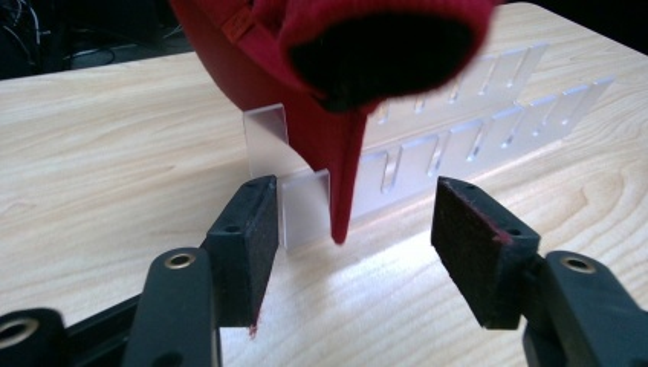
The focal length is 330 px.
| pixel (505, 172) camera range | 0.36m |
